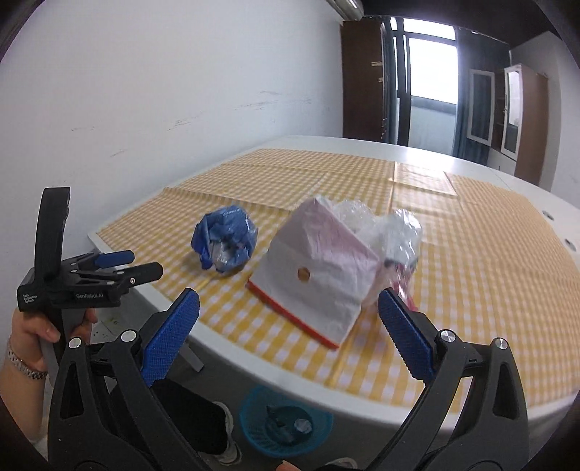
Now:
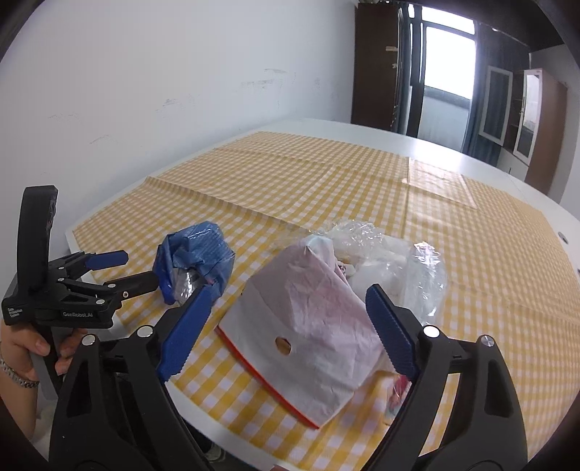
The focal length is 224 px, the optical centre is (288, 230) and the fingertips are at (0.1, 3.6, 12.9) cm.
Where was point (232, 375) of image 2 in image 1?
[262, 315]
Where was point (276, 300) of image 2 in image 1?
[296, 239]
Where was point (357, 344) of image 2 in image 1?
[357, 265]
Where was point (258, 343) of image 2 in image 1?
[282, 285]
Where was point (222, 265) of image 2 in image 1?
[250, 234]
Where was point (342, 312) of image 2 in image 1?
[342, 242]
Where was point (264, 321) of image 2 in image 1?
[286, 262]
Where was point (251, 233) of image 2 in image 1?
[266, 221]
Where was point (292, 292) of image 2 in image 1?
[308, 230]
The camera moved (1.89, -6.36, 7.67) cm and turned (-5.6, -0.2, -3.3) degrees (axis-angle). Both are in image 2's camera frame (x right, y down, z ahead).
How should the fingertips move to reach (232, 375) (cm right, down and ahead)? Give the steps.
Same point in image 1: (262, 315)
Lens distortion: too large to triangulate
Estimated depth ≈ 16.9 cm
Right of the camera ≈ -5.1 cm
Down from the camera ≈ 13.3 cm
From the fingertips = (right, down, depth) − fingertips = (-5.1, 13.3, 16.9) − (0.1, 3.6, 12.9) = (-5.2, 9.7, 4.0) cm
Would closing now pinch that exact spot? no
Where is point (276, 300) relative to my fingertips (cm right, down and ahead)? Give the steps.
Same point in image 1: (296, 239)
Lens distortion: small
With the camera's turn undone = (296, 239) rotated by (5.6, 0.2, 3.3) degrees = (297, 218)
Shift in y = 218 − 300 = -82 px
Pixels from centre = 218 − 230 = -12 px
Depth = (focal length × move down − pixels from centre × move ahead) ÷ shift = (224 × (-6.36) − (-12) × 7.67) ÷ (-82) = (-1424.64 − (-92.04)) ÷ (-82) = -1332.6 ÷ (-82) = 16.3 cm
Right of the camera ≈ -0.9 cm
Down from the camera ≈ 5.3 cm
From the fingertips = (right, down, depth) − fingertips = (-0.9, 5.3, 16.3) − (0.1, 3.6, 12.9) = (-1.0, 1.7, 3.4) cm
Would closing now pinch that exact spot? no
